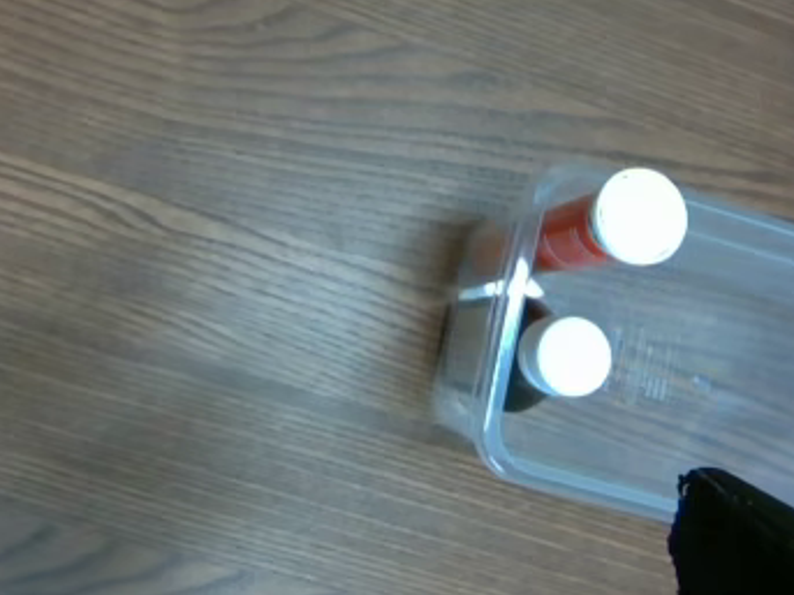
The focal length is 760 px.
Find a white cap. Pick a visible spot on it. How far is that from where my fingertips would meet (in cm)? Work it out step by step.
Where the fingertips would meet: pixel (305, 496), depth ≈ 9.5 cm
White cap: pixel (642, 204), depth ≈ 26.5 cm
Forward = object depth - fingertip depth = 26.5 - 9.5 = 17.0 cm
Right of the fingertips ≈ 11.7 cm
Down from the fingertips ≈ -4.3 cm
Distance = √(forward² + right² + down²) = √(17.0² + 11.7² + (-4.3)²) = 21.1 cm
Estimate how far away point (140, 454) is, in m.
0.359
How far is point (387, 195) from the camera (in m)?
0.396
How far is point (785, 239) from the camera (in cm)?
32.7
